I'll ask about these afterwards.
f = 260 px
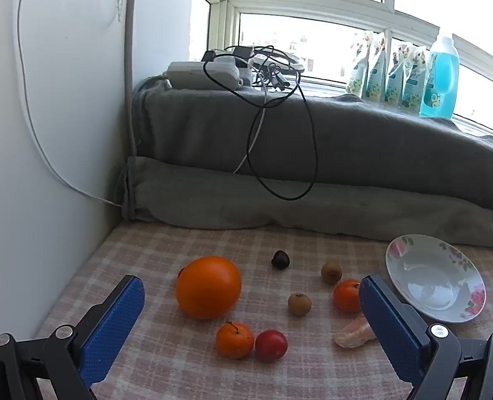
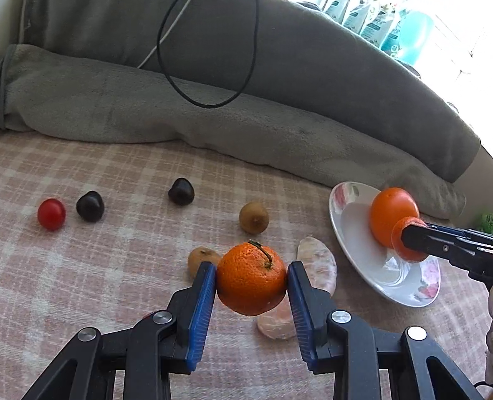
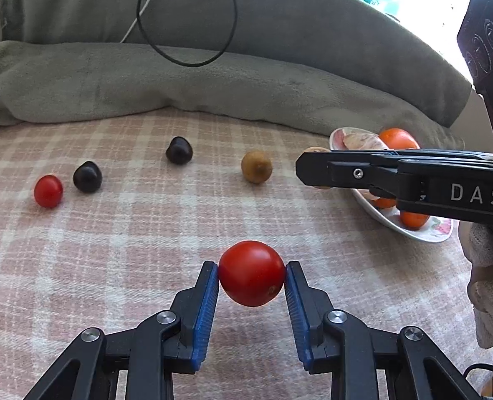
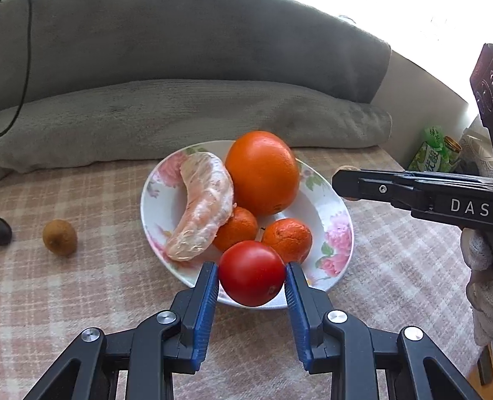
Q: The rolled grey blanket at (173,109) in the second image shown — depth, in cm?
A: 25.2 centimetres.
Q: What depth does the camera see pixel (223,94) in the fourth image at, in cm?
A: 27.9 centimetres.
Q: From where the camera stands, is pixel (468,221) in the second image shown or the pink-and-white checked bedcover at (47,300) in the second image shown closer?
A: The pink-and-white checked bedcover at (47,300) in the second image shown.
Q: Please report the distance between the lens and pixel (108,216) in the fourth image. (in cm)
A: 20.3 centimetres.
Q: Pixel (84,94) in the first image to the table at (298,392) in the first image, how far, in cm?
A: 42.9 centimetres.
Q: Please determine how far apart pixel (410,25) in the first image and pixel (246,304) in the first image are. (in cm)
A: 127.1 centimetres.
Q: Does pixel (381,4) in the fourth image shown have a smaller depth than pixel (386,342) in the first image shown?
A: No.
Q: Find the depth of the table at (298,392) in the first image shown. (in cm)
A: 18.3 centimetres.
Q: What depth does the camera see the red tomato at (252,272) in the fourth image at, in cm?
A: 10.8 centimetres.
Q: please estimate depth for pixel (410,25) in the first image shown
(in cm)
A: 77.7 centimetres.
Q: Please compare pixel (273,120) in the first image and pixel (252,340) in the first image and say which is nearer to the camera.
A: Pixel (252,340) in the first image.
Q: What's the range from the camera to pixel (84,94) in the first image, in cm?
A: 28.0 centimetres.
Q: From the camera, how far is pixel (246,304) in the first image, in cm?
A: 28.1 centimetres.
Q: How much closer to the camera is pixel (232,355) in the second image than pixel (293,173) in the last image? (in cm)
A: 6.1 centimetres.
